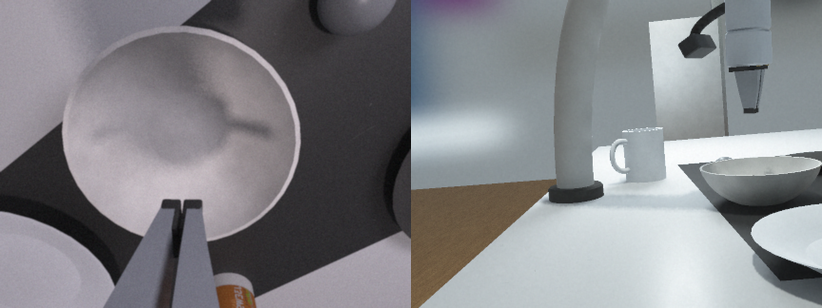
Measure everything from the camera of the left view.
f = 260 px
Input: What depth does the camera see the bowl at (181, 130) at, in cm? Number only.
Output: 21.2
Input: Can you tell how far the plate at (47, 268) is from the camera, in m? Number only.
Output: 0.278
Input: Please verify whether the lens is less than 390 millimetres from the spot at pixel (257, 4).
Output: yes
